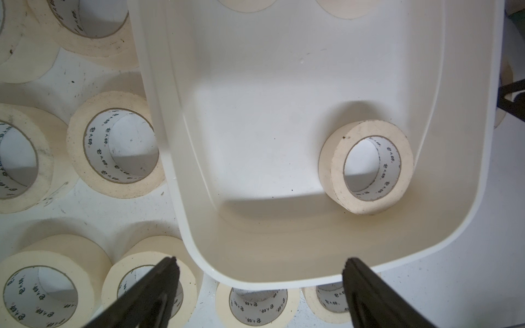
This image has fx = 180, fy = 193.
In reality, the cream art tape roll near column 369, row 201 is 121mm wide.
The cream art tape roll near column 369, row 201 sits 240mm from the camera.
